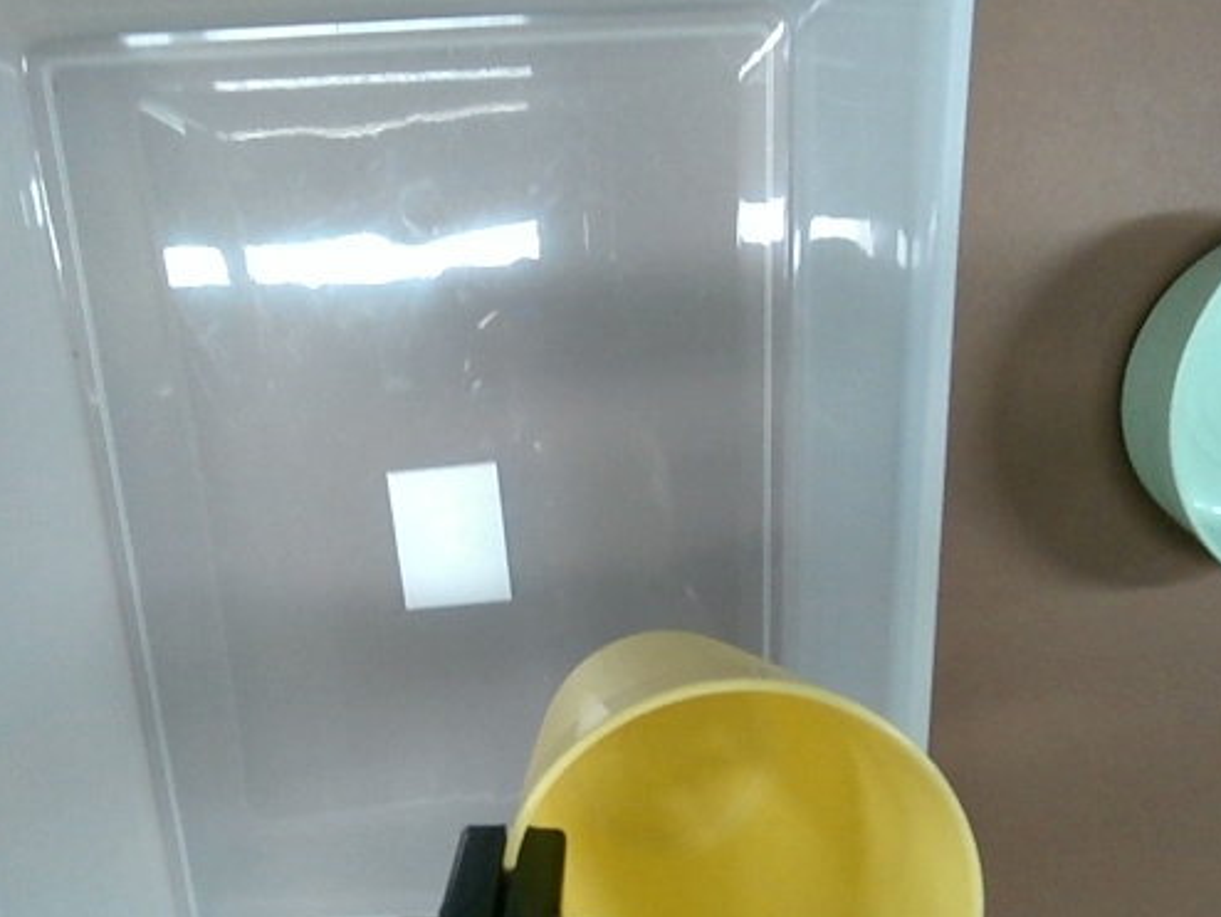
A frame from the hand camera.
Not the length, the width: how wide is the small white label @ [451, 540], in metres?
I'd say 0.03 metres.

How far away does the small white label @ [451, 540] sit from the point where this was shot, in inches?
It's 12 inches away.

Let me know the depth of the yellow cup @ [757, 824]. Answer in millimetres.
Close to 225 millimetres.

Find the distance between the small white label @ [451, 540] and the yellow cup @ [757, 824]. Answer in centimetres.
Around 14 centimetres, point to point.

